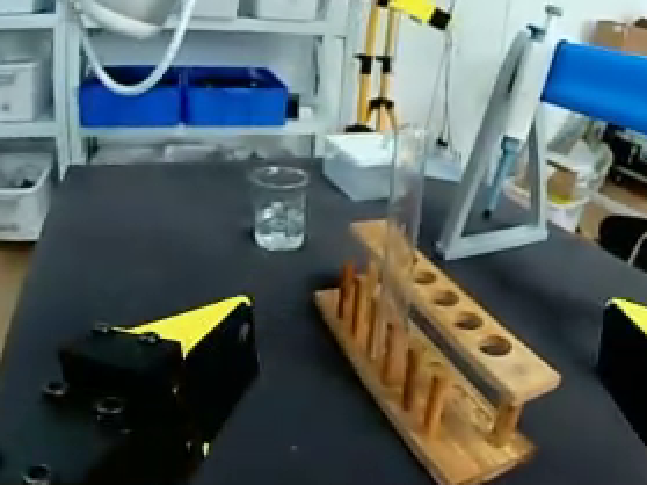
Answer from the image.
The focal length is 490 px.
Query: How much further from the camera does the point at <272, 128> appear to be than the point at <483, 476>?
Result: approx. 1.64 metres
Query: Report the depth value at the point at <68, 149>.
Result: approx. 1.77 metres
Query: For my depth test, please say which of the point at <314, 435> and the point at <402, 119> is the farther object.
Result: the point at <402, 119>
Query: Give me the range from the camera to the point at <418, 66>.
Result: approx. 2.63 metres
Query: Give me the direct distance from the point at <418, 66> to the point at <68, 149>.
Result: approx. 1.93 metres
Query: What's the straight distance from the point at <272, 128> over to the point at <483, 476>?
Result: approx. 1.77 metres
